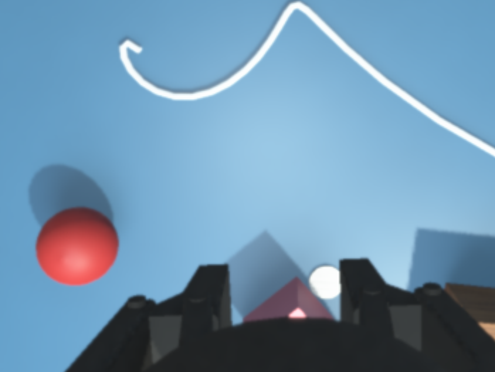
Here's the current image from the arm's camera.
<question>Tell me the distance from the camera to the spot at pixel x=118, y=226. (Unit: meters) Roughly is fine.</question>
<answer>Approx. 0.37 m.</answer>
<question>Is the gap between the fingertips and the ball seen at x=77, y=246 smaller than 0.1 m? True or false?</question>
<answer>False.</answer>
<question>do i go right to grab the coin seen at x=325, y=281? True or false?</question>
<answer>True.</answer>
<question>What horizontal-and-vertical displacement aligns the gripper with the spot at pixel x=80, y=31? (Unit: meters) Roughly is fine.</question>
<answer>Left 0.13 m / up 0.09 m.</answer>
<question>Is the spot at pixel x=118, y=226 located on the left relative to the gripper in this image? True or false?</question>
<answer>True.</answer>
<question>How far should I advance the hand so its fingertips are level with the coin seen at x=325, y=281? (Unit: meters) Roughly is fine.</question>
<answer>Approx. 0.20 m.</answer>
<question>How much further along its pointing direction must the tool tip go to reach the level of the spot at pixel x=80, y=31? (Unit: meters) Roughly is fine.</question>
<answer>Approx. 0.20 m.</answer>
